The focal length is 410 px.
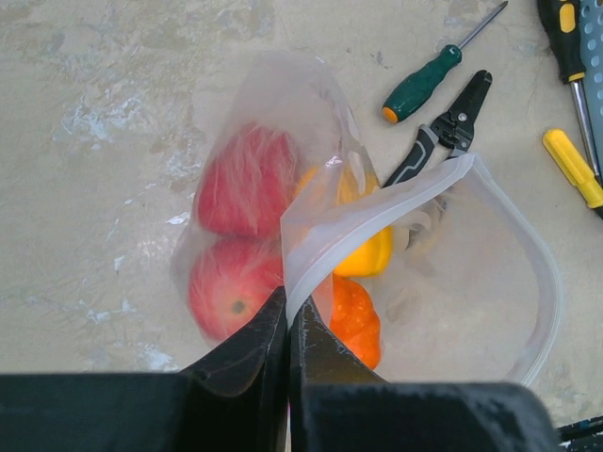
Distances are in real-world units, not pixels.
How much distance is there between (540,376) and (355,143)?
0.277 metres

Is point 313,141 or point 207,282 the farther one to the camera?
point 313,141

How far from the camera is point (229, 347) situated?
8.9 cm

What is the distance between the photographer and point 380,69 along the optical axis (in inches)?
14.23

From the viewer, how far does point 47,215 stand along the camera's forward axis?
343 millimetres

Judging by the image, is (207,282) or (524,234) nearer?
(207,282)

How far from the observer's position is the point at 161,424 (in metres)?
0.030

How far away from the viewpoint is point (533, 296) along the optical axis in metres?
0.366

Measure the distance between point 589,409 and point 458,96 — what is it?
12.60 inches

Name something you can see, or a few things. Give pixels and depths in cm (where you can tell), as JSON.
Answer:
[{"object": "bag", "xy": [475, 282], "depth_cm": 36.4}, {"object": "zipper strip", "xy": [381, 202]}, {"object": "pliers", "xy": [451, 127], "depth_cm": 35.7}]

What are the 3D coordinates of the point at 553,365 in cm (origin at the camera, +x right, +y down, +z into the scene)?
(23.7, 13.2, 37.1)

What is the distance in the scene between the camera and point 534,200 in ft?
1.214

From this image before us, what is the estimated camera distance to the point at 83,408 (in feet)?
0.102

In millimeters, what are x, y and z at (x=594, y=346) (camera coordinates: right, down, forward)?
(278, 114, 374)

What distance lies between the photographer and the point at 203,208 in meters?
0.294

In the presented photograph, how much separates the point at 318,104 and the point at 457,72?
5.21 inches

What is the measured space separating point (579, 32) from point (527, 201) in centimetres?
15.6
